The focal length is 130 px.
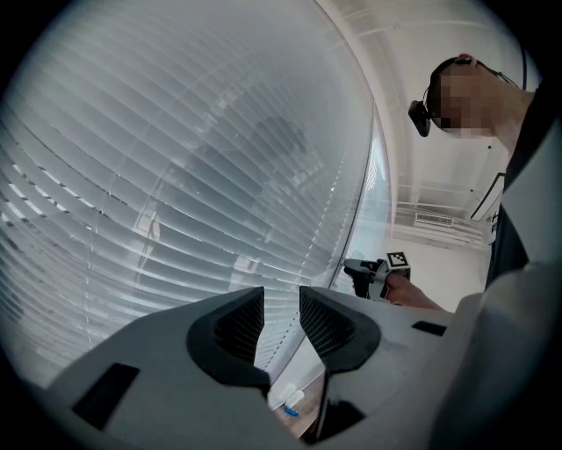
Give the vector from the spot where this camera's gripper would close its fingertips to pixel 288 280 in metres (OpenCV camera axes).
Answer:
(0.010, 0.079, 0.184)

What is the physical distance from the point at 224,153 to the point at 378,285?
435mm

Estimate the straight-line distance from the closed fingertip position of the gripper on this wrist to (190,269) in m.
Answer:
0.139

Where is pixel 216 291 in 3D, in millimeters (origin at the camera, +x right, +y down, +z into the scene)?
(-101, 107, 185)

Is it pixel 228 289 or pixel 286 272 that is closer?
pixel 228 289

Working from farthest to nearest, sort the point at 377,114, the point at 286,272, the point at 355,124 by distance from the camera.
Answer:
the point at 377,114 → the point at 355,124 → the point at 286,272

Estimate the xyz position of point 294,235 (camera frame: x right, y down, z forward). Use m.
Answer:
(0.030, 0.025, 0.281)

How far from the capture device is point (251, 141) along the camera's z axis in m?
0.181

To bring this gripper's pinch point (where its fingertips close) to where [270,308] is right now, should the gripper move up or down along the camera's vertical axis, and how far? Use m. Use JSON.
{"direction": "down", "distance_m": 0.138}

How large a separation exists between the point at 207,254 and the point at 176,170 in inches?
4.59

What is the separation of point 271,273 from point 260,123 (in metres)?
0.272

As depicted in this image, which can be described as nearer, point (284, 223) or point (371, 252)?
point (284, 223)

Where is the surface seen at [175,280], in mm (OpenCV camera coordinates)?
(-142, 76, 143)

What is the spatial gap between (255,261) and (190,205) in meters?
0.137

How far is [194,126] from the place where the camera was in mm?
127

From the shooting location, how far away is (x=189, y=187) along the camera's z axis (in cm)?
14.1

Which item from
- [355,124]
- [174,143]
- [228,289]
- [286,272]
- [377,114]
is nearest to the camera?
[174,143]

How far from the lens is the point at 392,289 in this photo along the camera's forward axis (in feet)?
0.855

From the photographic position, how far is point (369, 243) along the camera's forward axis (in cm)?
77.5

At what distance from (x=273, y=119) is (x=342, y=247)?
427mm

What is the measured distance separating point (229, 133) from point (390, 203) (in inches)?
77.05

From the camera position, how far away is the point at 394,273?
269 millimetres

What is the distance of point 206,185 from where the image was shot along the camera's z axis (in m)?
0.154

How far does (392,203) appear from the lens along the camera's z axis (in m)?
1.590

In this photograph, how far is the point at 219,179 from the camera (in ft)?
0.538

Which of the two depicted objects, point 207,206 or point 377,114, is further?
point 377,114

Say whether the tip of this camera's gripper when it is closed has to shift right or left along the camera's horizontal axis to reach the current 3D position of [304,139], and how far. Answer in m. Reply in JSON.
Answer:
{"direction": "right", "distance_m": 0.042}
